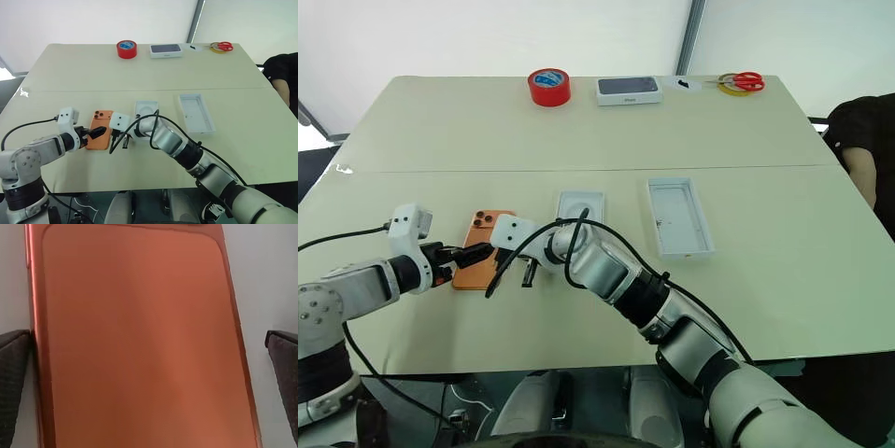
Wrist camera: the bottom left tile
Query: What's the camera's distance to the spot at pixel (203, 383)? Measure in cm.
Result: It's 11.4 cm away.
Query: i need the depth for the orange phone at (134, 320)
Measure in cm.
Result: 10.4 cm or so.
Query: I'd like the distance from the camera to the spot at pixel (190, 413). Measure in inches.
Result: It's about 4.3 in away.
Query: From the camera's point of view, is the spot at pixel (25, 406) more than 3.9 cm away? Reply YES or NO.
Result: YES
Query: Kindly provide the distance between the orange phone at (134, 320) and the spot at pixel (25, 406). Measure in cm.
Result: It comes to 3.9 cm.
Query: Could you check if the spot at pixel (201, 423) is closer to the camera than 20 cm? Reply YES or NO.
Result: YES
